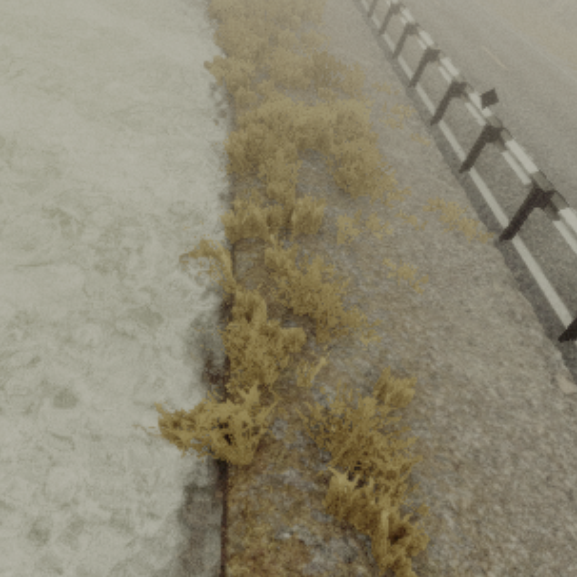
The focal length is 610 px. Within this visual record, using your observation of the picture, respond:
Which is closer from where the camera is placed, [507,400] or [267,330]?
[267,330]

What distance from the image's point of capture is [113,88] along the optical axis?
31.0 feet

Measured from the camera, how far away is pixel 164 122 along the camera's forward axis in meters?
9.02

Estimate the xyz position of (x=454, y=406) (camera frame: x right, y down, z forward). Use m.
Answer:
(1.44, 1.03, 5.59)

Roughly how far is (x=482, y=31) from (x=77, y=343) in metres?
20.8

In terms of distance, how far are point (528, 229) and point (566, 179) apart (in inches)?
112

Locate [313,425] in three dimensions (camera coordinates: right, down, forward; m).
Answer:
(0.16, 0.99, 4.49)

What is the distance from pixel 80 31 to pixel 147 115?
3391 mm

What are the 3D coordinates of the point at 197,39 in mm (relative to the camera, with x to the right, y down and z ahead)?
(-1937, -5195, 12353)

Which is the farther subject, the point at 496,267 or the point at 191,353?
the point at 496,267

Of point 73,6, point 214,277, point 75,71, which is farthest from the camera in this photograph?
point 73,6

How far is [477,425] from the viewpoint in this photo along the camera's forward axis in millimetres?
5495

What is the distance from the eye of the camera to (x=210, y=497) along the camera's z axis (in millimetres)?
4261

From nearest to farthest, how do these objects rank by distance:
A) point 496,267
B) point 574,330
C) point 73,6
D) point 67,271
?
point 67,271
point 574,330
point 496,267
point 73,6

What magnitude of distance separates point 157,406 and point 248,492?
93 cm

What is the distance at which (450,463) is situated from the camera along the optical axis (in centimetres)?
502

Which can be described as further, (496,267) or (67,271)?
(496,267)

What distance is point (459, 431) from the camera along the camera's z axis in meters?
5.36

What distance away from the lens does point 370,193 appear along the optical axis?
8514 mm

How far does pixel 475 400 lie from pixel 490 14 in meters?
25.9

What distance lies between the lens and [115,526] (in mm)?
4061

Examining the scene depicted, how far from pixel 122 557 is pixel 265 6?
11958 mm

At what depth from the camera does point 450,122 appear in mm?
11882
